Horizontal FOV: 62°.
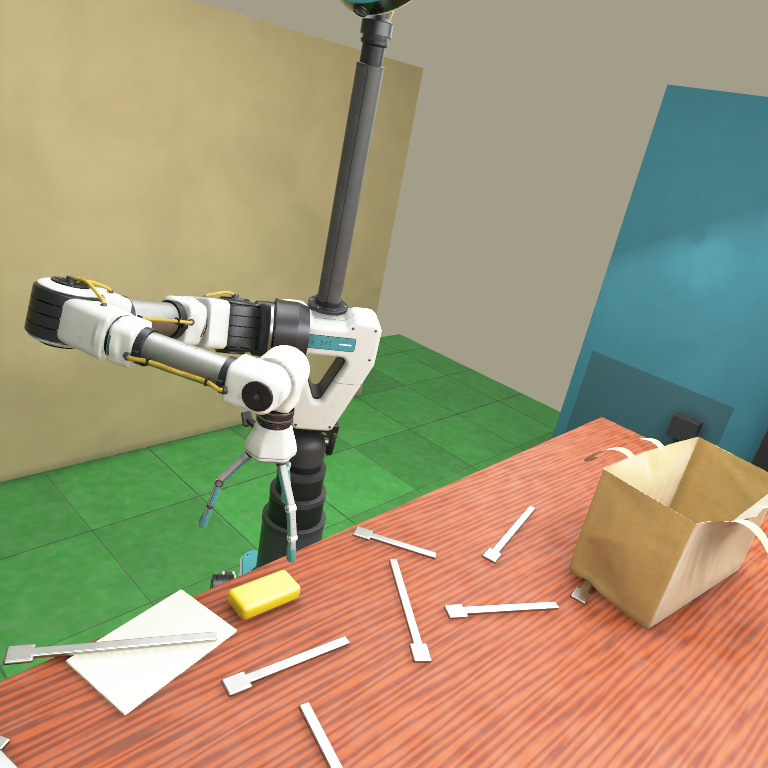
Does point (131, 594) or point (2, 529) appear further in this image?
point (2, 529)

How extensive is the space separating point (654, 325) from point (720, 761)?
6.033 feet

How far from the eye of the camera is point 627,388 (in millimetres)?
2690

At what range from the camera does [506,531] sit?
151.4cm

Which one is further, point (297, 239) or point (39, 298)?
point (297, 239)

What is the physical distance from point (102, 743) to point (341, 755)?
1.068ft

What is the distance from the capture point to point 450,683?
107.0 centimetres

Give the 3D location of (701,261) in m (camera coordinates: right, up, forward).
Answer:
(1.192, 0.460, 2.415)

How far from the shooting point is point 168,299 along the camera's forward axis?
1.228 meters

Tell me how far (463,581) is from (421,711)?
0.344 metres

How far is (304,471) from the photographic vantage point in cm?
155.2

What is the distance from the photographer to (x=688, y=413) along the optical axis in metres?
2.536

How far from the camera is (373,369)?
4410 millimetres

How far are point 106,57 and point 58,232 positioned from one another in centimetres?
62.8

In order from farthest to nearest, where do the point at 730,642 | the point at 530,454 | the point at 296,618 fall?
the point at 530,454
the point at 730,642
the point at 296,618

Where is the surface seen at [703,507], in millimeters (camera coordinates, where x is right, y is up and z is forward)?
(794, -307, 1598)

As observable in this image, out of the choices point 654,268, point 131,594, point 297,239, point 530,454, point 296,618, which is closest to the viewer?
point 296,618

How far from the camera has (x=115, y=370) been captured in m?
2.715

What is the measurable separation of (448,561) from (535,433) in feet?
8.834

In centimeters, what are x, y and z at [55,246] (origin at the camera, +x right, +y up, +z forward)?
(-119.7, 50.1, 234.3)

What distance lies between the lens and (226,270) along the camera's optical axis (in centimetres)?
291.1

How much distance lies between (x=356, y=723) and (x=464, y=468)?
96.24 inches

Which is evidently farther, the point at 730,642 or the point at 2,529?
the point at 2,529
